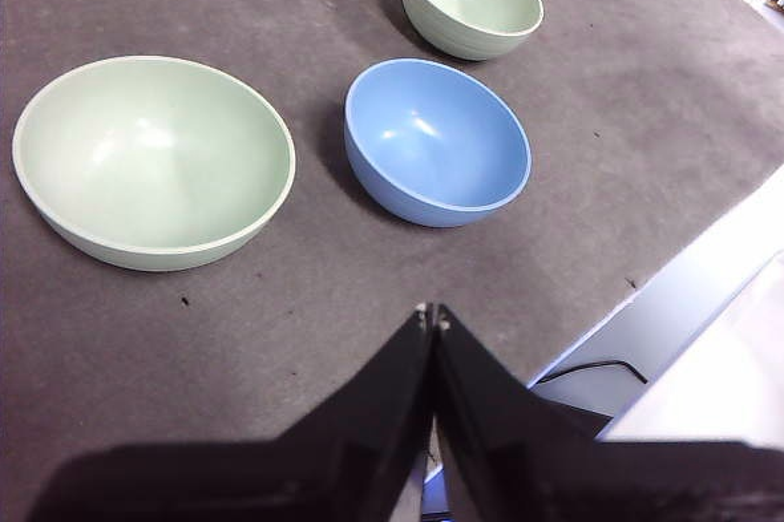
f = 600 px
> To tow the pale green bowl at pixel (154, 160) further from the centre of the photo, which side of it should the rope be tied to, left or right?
left
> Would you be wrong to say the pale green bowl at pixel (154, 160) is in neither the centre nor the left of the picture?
yes
